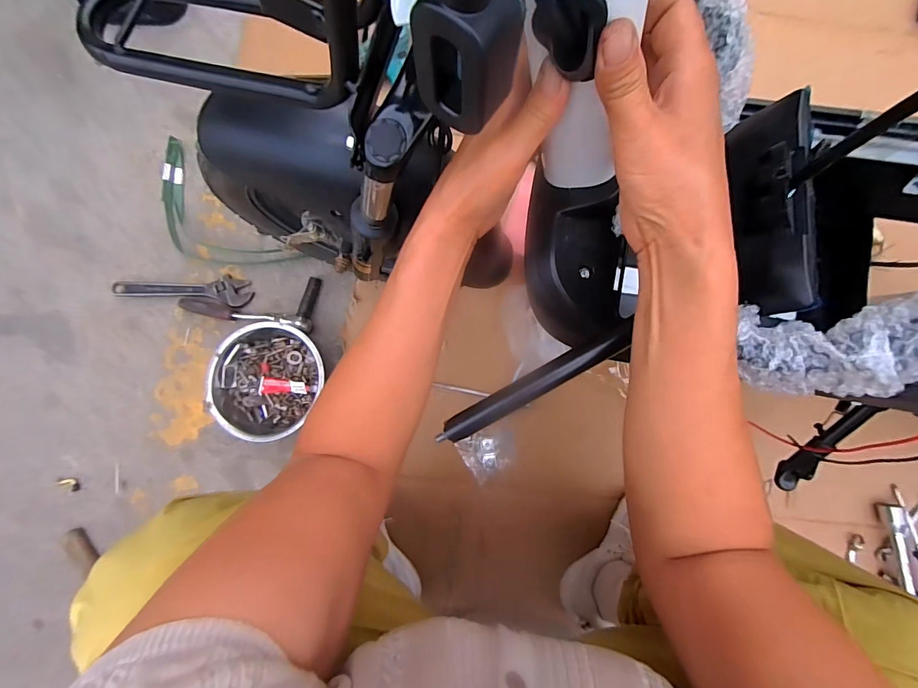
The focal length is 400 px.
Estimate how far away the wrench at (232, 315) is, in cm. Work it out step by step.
Edge pixels: (180, 308), (322, 284)
Physical size across the line of sight ≈ 25.5 cm
Apparent size = √((322 - 180)² + (308 - 284)²) = 144 px
Depth = focal length · physical size / apparent size = 400 · 25.5 / 144 = 70.8 cm
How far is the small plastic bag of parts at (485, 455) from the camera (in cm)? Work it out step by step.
Edge pixels: (463, 462), (514, 437)
Physical size across the line of sight ≈ 9.6 cm
Apparent size = √((514 - 463)² + (462 - 437)²) = 57 px
Depth = focal length · physical size / apparent size = 400 · 9.6 / 57 = 67.4 cm
